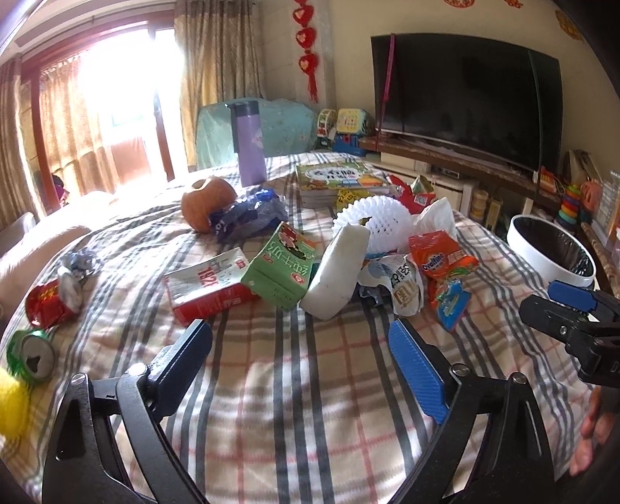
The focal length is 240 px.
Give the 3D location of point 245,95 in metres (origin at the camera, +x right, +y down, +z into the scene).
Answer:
(-0.574, -1.732, 2.133)

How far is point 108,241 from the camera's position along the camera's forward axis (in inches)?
13.26

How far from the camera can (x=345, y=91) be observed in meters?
1.60

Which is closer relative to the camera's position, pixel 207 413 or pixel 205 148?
pixel 207 413

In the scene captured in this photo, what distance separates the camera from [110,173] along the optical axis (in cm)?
247.1

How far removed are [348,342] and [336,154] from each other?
633 millimetres

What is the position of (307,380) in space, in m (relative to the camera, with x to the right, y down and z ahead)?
(0.007, 0.087, 0.151)

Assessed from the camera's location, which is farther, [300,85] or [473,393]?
[300,85]

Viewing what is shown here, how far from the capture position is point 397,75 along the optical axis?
3.531ft

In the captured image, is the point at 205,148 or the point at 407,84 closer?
the point at 407,84

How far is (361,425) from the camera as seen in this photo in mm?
121

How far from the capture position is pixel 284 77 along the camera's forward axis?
6.486 feet

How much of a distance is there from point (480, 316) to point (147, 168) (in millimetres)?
3823

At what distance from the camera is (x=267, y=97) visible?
2.28m

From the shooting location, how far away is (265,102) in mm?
1897

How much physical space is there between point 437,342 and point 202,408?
18.8 cm

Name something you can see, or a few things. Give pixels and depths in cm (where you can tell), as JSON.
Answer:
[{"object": "white foam block", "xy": [337, 271], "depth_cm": 17.5}, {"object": "white foam net", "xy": [372, 221]}, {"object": "green carton", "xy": [281, 268], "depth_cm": 19.0}, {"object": "red carton", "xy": [205, 287], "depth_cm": 20.1}, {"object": "TV", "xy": [465, 97], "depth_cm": 84.6}, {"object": "plaid-covered table", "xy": [295, 388], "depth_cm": 14.6}]

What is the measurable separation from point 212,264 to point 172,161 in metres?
2.44
